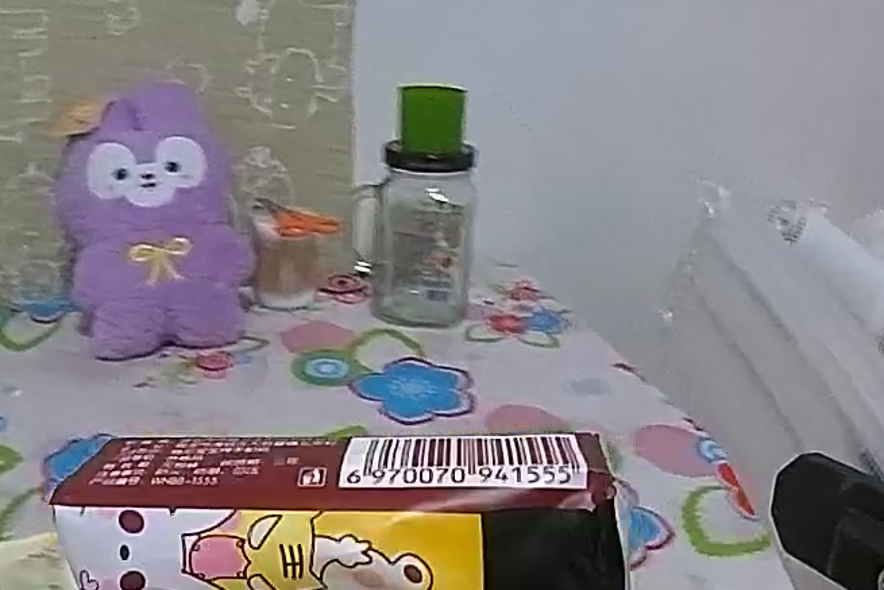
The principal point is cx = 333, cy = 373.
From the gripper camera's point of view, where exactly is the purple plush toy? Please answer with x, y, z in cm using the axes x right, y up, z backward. (-15.5, 16.6, -59.5)
